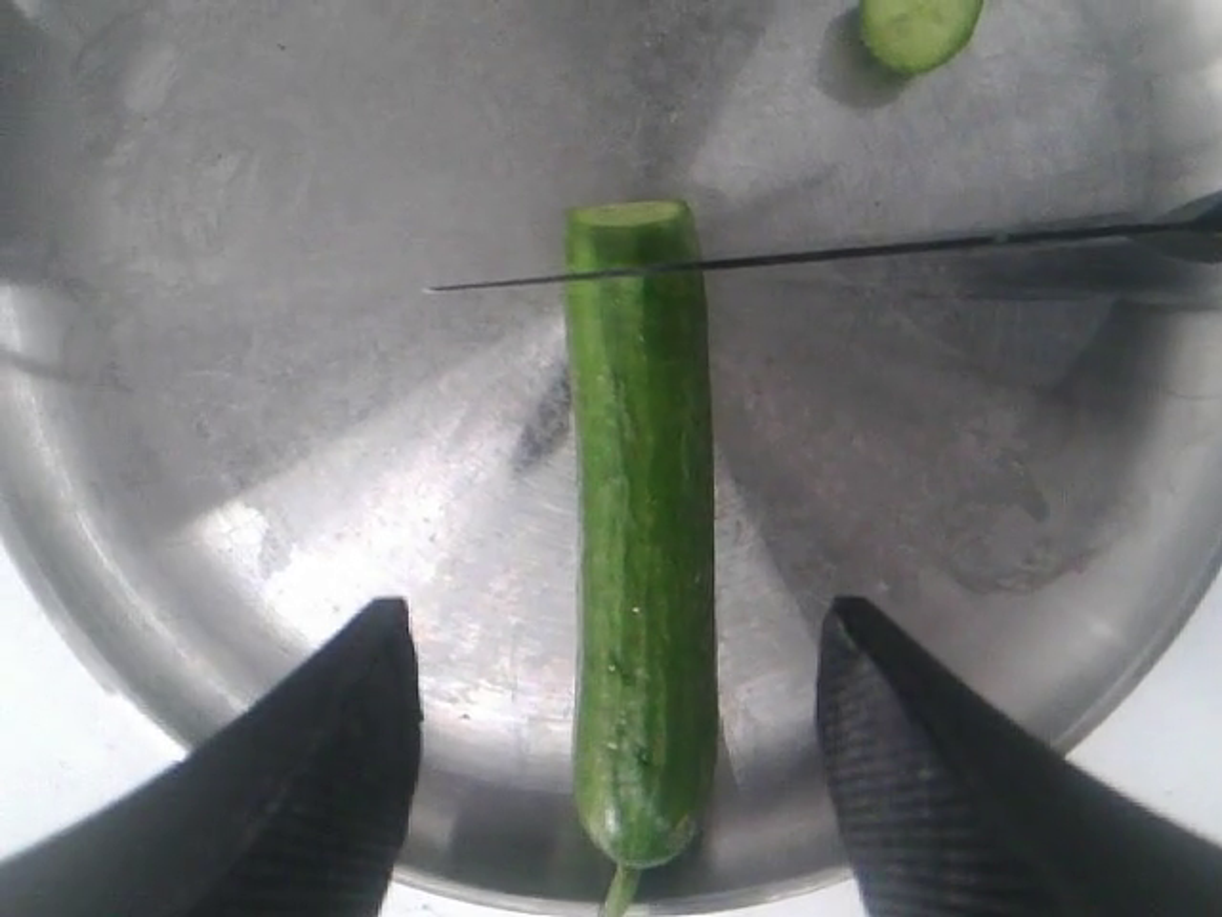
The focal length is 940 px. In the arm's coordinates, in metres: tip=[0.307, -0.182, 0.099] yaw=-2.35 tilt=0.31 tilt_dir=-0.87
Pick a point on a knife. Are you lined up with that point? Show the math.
Knife: at (802, 253)
Going straight down, the gripper lands at: (608, 575)
Offset right in the image: about 0.041 m
Offset up in the image: about 0.063 m
Image right, in the arm's axes = (cos(yaw), sin(yaw)) = (cos(-2.35), sin(-2.35)) = (-0.703, -0.711)
Image up, in the arm's axes = (-sin(yaw), cos(yaw)) = (0.711, -0.703)
Move = offset right * image right + offset up * image up = 0.041 * (-0.703, -0.711) + 0.063 * (0.711, -0.703) = (0.016, -0.073) m
Goal = tip + move = (0.307, -0.182) + (0.016, -0.073) = (0.323, -0.255) m
Distance to move = sqrt(0.016^2 + (-0.073)^2) = 0.075 m
Lined up (within 0.02 m)? 0.075 >= 0.02, so no
